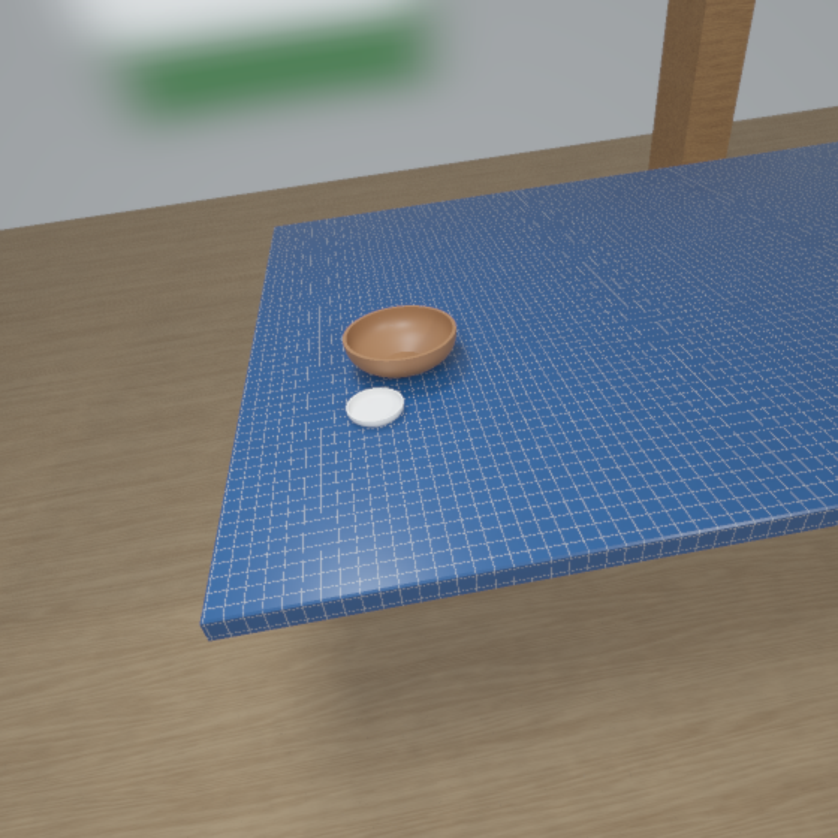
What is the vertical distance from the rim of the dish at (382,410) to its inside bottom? 1.1 centimetres
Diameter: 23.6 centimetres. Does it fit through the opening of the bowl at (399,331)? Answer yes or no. No
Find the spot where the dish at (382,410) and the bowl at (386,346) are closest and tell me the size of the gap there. 1.7 centimetres
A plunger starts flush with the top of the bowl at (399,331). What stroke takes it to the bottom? 5.0 centimetres
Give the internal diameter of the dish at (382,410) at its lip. 6.9 centimetres
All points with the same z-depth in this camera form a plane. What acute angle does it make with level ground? 54°
